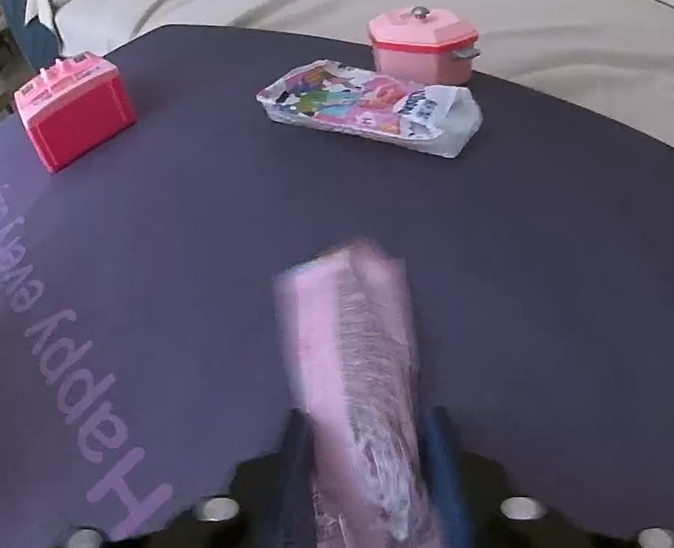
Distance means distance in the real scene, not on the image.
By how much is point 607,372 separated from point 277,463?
104 millimetres

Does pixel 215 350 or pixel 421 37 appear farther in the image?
pixel 421 37

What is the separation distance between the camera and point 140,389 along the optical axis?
0.144m

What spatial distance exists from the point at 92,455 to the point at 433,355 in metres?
0.119

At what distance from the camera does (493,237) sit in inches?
6.65

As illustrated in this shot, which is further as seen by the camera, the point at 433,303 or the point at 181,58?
the point at 181,58

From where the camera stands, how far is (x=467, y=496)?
7.6cm

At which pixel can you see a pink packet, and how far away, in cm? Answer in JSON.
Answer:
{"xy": [355, 345], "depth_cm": 13.0}

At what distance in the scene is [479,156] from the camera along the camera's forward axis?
20.6cm

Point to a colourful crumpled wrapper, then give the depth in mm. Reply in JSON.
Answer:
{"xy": [366, 108], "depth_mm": 229}

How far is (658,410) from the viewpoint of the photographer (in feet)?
0.367

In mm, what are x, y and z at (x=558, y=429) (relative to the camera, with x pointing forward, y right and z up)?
(115, 64, -44)

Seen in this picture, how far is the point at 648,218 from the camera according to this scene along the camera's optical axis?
0.167 meters

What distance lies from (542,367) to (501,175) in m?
0.099

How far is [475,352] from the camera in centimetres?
13.7

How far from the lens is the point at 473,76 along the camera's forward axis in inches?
10.61

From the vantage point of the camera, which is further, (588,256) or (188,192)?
(188,192)

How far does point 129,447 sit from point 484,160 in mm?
190

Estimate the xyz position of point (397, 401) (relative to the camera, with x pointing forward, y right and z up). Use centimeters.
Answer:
(11.6, 1.6, -3.3)
